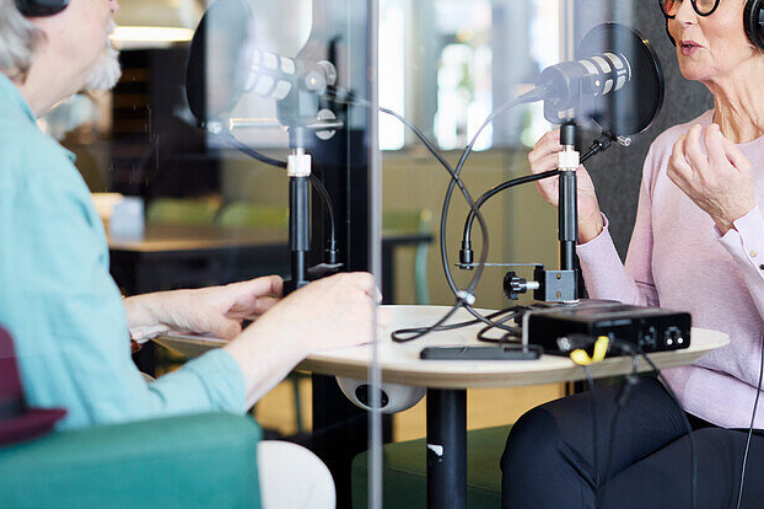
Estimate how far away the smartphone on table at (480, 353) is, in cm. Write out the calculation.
Opposite edges: (419, 353), (541, 352)
True size across the line of sight ≈ 14.4 cm
Size in the image = √((541 - 419)² + (353 - 352)²) = 122 px
Focal length ≈ 1290 px
Distance = focal length · true size / size in the image = 1290 · 14.4 / 122 = 152.3 cm
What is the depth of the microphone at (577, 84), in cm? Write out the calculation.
Opposite edges: (538, 98), (631, 74)
True size across the line of sight ≈ 14.5 cm
Size in the image = √((631 - 538)² + (98 - 74)²) = 96 px
Distance = focal length · true size / size in the image = 1290 · 14.5 / 96 = 194.8 cm
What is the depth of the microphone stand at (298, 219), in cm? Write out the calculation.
Opposite edges: (298, 126), (298, 288)
True size across the line of sight ≈ 22.9 cm
Size in the image = 288 - 126 = 162 px
Distance = focal length · true size / size in the image = 1290 · 22.9 / 162 = 182.4 cm
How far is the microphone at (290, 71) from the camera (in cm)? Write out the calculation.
Opposite edges: (247, 66), (335, 82)
True size across the line of sight ≈ 12.7 cm
Size in the image = √((335 - 247)² + (82 - 66)²) = 89 px
Distance = focal length · true size / size in the image = 1290 · 12.7 / 89 = 184.1 cm
